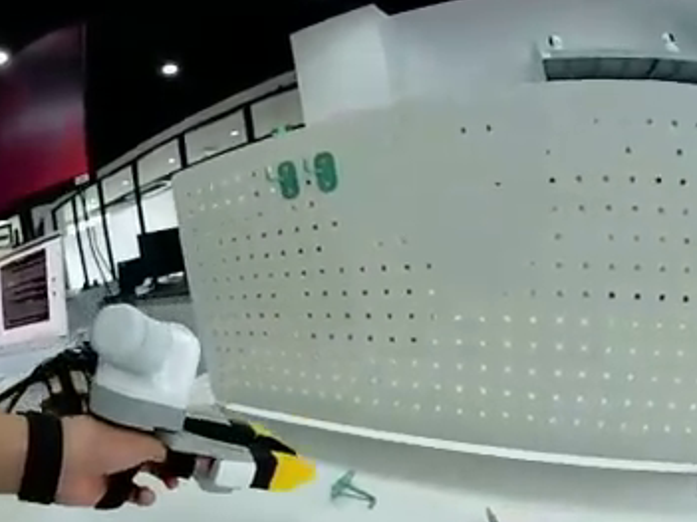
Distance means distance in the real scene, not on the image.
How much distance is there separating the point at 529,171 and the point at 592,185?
6.0cm

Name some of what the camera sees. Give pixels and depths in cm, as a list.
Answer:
- loose hook (352, 493): 36.4 cm
- pegboard (495, 274): 38.2 cm

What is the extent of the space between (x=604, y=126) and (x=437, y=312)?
25.0 centimetres

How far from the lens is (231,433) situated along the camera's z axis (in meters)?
0.304

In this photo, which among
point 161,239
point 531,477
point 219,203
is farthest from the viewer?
point 161,239

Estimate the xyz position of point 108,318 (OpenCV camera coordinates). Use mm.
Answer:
(-144, 30, 222)

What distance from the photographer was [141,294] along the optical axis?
2.596 metres

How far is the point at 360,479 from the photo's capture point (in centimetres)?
38.8

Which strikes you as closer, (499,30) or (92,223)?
(499,30)

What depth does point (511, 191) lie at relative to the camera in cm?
36.3

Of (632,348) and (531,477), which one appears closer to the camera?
(632,348)

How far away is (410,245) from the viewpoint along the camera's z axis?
1.383 ft

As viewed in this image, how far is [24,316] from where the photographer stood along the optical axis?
2.344 feet

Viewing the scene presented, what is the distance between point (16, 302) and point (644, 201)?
3.566ft

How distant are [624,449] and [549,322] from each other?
0.160m

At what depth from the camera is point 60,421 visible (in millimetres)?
206

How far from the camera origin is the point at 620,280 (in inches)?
12.67

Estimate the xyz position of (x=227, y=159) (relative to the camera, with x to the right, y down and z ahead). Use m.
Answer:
(-0.153, -0.137, 0.523)
